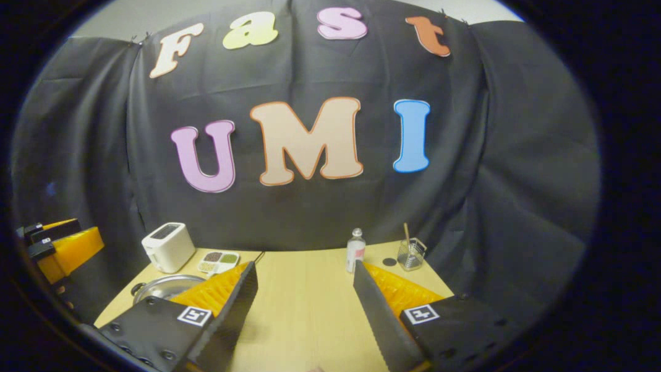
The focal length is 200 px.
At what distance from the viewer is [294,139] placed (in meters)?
0.646

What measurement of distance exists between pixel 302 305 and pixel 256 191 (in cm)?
47.5

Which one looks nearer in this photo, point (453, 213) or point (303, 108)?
point (303, 108)

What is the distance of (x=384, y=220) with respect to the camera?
78.8cm

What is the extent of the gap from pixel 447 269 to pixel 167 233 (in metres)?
1.336

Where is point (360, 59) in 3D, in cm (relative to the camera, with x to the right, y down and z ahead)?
(12.4, -51.6, 57.6)

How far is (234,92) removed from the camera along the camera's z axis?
0.560 meters

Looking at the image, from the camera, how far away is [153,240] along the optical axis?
482 mm

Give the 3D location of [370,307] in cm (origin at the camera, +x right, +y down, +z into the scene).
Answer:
(2.8, 8.9, 10.4)

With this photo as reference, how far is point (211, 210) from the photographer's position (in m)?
0.690

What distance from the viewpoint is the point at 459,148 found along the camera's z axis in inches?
27.54

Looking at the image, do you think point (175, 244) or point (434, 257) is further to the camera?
point (434, 257)

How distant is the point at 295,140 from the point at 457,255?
1.010 meters

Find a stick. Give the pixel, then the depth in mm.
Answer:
(407, 233), 682 mm

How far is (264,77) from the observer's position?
0.562m

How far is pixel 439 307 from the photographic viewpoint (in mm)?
71

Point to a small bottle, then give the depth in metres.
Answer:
(355, 250), 0.614 metres

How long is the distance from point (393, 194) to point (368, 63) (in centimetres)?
57.2

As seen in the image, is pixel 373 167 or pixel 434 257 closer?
pixel 373 167
